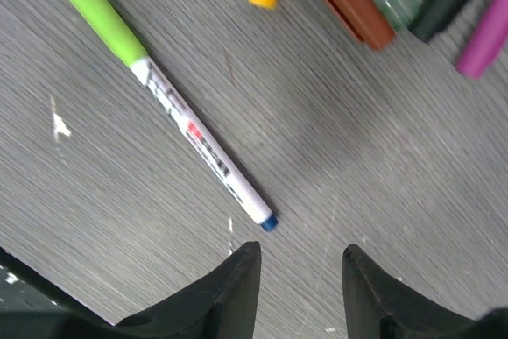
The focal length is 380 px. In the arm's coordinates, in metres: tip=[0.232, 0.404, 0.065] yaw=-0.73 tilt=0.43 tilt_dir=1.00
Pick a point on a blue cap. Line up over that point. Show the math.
Blue cap: at (268, 225)
Going straight down, the gripper lands at: (307, 195)
Offset right in the image ≈ -0.020 m
Offset up in the image ≈ -0.014 m
Image right, in the arm's axes = (cos(yaw), sin(yaw)) = (cos(-0.73), sin(-0.73)) = (0.745, -0.667)
Image up, in the arm's axes = (-sin(yaw), cos(yaw)) = (0.667, 0.745)
Move = offset right × image right + offset up × image up = -0.020 × (0.745, -0.667) + (-0.014) × (0.667, 0.745) = (-0.024, 0.003) m
Target = tip + move = (0.232, 0.404) + (-0.024, 0.003) = (0.208, 0.407) m
Distance to move = √((-0.024)² + 0.003²) = 0.024 m
Lined up before moving (within 0.02 m)? 0.024 ≥ 0.02, so no
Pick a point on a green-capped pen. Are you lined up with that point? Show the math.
Green-capped pen: at (116, 41)
Going straight down, the gripper lands at: (307, 195)
Offset right in the image ≈ -0.079 m
Offset up in the image ≈ 0.074 m
Image right, in the arm's axes = (cos(yaw), sin(yaw)) = (cos(-0.73), sin(-0.73)) = (0.745, -0.667)
Image up, in the arm's axes = (-sin(yaw), cos(yaw)) = (0.667, 0.745)
Move = offset right × image right + offset up × image up = -0.079 × (0.745, -0.667) + 0.074 × (0.667, 0.745) = (-0.009, 0.108) m
Target = tip + move = (0.232, 0.404) + (-0.009, 0.108) = (0.223, 0.512) m
Distance to move = √((-0.009)² + 0.108²) = 0.108 m
Lined up (within 0.02 m)? 0.108 ≥ 0.02, so no
